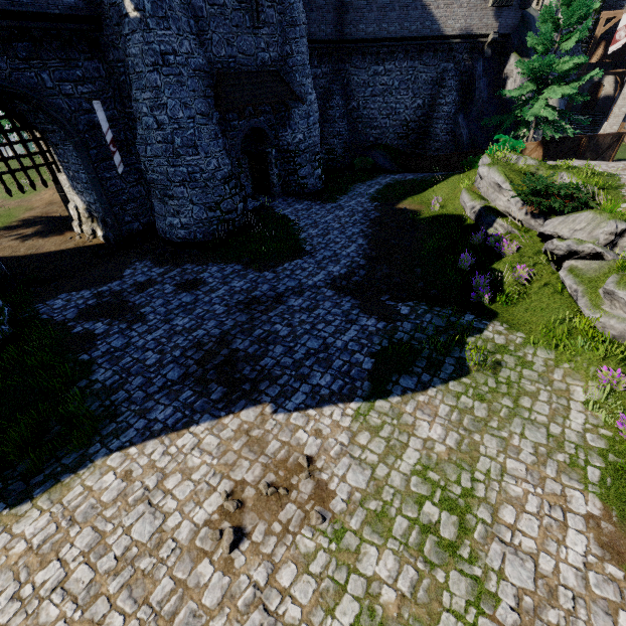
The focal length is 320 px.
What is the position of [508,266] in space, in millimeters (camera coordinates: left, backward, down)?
(-7288, -12108, -1730)

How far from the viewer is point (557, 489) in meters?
5.93

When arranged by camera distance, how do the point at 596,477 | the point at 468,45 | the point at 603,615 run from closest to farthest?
the point at 603,615 → the point at 596,477 → the point at 468,45

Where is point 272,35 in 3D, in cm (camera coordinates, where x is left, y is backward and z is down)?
(210, -1669, -1420)

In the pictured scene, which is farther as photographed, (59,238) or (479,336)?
(59,238)

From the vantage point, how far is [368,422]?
716 cm

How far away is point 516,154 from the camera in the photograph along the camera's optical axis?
16371 mm

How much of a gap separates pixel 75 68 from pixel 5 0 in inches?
98.6

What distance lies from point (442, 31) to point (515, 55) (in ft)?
18.5

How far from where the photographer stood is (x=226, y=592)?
16.0 feet

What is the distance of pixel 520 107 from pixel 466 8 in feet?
24.2

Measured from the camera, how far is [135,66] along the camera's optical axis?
12.7 m

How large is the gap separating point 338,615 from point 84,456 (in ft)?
19.3

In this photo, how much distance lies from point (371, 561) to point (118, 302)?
11.4 metres

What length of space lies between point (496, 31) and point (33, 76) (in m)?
26.6

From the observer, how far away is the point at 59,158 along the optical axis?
50.5ft

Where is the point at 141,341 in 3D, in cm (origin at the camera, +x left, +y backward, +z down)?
(542, -1008, 92)

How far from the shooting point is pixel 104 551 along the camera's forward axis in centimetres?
533

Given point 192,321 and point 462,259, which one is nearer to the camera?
point 192,321

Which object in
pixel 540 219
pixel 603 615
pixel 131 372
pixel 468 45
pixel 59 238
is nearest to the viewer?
pixel 603 615

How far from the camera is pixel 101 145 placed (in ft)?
47.6

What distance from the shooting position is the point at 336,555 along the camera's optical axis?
5.22 meters
